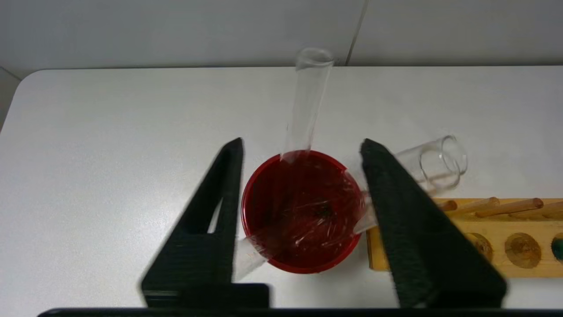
By my estimate, the surface at (x=16, y=128) is 32.1 centimetres from the camera.
In this image, the depth of the surface at (x=346, y=190) is roughly 20.1 centimetres.
A straight line from the surface at (x=372, y=43) to the surface at (x=16, y=128) would be 41.0 centimetres long.
Between the surface at (x=372, y=43) and the surface at (x=362, y=294), the nearer to the camera turns out to be the surface at (x=362, y=294).
The photo places the surface at (x=217, y=87) at a depth of 32.8 centimetres.
